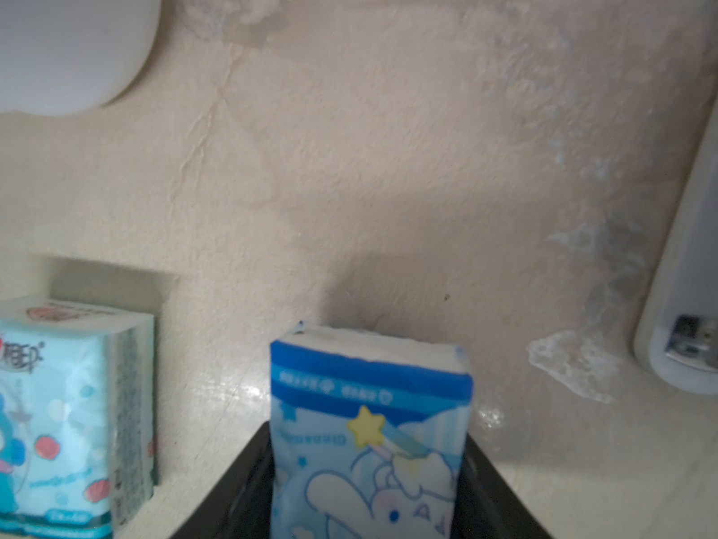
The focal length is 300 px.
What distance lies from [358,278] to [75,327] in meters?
0.10

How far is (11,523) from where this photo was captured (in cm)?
10.4

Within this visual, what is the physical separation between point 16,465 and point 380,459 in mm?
123

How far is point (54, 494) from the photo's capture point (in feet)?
0.33

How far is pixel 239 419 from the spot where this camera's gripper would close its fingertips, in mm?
56

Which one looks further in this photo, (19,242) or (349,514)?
(19,242)

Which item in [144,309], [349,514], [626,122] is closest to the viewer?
[349,514]

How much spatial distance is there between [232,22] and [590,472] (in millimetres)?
198

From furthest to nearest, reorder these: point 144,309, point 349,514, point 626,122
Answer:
point 144,309
point 626,122
point 349,514

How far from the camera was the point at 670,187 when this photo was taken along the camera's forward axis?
9.7 cm

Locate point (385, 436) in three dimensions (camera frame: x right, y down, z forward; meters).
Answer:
(0.006, 0.035, 0.069)

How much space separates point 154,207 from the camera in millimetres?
118

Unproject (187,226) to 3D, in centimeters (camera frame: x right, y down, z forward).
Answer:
(-6.6, -1.5, 11.7)

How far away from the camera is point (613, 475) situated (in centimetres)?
10.8

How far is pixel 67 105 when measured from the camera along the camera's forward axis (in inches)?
4.12

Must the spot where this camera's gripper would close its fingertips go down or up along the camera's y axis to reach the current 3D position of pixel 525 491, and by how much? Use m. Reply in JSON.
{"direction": "down", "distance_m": 0.027}

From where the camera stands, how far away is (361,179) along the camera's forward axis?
4.25 inches

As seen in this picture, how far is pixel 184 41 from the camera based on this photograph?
110 millimetres

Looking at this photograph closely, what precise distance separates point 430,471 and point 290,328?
0.07 m

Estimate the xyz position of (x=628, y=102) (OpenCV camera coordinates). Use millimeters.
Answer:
(87, -50, 96)

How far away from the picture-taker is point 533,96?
0.326 feet

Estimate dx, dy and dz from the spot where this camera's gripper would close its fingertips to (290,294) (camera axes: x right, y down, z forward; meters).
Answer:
(-0.027, -0.041, 0.019)

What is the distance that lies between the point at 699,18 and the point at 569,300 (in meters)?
0.09

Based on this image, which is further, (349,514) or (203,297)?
(203,297)

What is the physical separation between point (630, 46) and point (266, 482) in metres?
0.16

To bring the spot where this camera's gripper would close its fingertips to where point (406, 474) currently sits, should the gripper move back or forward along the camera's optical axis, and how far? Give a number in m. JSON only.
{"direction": "back", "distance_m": 0.027}
